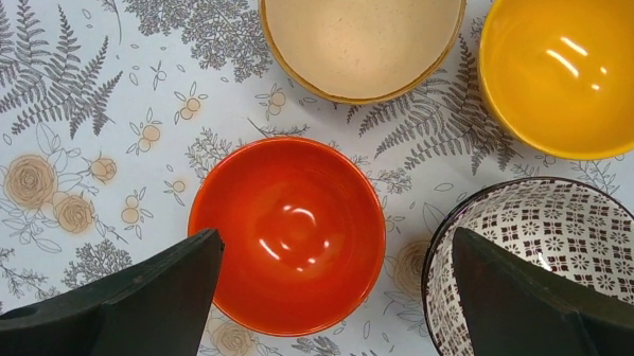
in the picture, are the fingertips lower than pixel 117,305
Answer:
No.
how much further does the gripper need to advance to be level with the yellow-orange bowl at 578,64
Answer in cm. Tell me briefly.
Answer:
Estimated 13.8 cm.
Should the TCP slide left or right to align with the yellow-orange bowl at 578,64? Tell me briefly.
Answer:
I'm going with right.
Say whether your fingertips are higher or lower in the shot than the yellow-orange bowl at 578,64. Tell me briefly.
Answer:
In the shot, the fingertips appear lower than the yellow-orange bowl at 578,64.
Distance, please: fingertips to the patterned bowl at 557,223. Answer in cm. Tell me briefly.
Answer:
approx 15.3 cm
